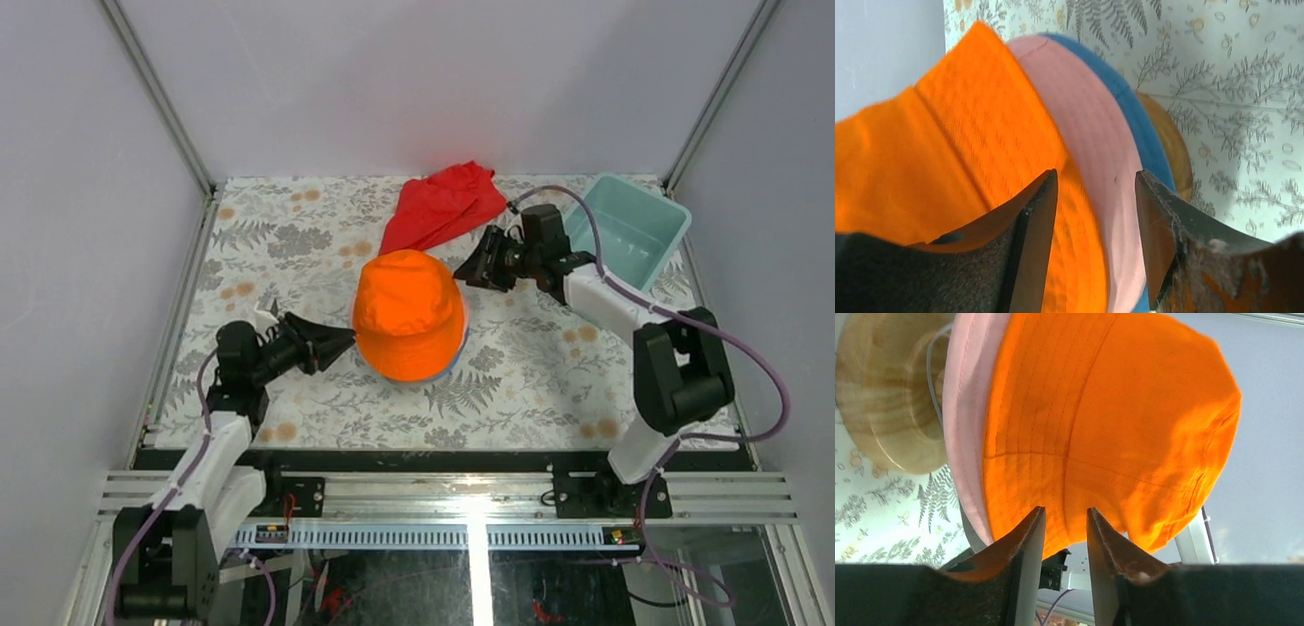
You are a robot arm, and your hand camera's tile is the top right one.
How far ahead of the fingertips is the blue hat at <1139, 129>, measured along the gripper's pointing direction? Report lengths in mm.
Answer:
47 millimetres along the approach axis.
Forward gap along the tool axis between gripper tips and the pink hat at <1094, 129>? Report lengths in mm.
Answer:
Roughly 33 millimetres.
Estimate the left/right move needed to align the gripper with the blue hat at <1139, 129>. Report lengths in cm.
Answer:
I'd say 2.5 centimetres right.
